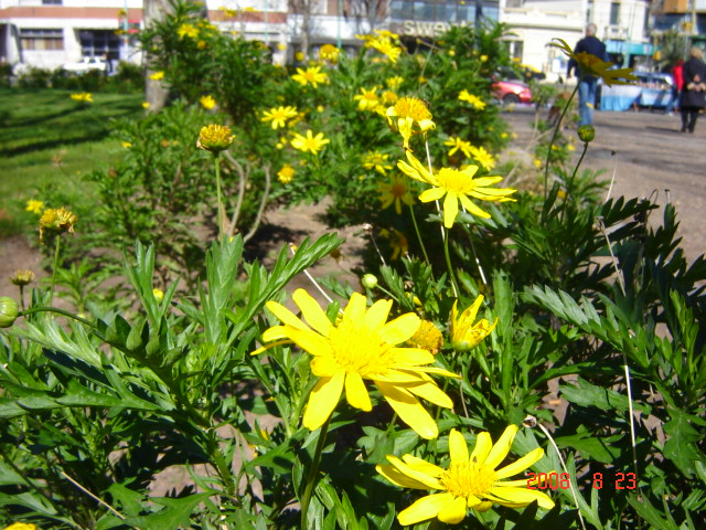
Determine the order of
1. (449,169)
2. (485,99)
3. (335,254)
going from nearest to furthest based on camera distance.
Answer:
(449,169) < (335,254) < (485,99)

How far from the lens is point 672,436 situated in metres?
0.89

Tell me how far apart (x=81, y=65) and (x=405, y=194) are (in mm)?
33331

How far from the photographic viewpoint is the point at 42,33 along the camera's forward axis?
3481 cm

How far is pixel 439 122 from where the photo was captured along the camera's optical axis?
3.36 m

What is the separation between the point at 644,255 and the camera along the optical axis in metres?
1.28

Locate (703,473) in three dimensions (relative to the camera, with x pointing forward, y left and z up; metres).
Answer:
(0.93, -0.52, -0.31)

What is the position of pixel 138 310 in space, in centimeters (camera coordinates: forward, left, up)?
(290, 99, -21)

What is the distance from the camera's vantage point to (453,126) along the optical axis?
372 cm

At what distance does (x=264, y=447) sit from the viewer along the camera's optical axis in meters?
1.06

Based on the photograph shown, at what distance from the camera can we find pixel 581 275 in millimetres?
1387

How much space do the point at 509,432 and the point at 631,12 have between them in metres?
46.9

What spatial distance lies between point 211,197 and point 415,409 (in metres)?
3.40

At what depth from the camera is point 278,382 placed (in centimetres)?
111

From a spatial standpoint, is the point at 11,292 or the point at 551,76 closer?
the point at 11,292

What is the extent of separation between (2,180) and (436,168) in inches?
199

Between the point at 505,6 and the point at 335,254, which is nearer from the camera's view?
the point at 335,254

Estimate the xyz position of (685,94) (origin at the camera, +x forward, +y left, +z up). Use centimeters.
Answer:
(1138, -602, 309)

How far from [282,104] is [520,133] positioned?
775 centimetres

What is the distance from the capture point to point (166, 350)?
2.82 feet

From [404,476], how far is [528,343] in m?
0.39

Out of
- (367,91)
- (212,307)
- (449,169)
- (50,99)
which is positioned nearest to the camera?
(212,307)

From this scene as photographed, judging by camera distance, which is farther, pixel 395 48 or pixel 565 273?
pixel 395 48
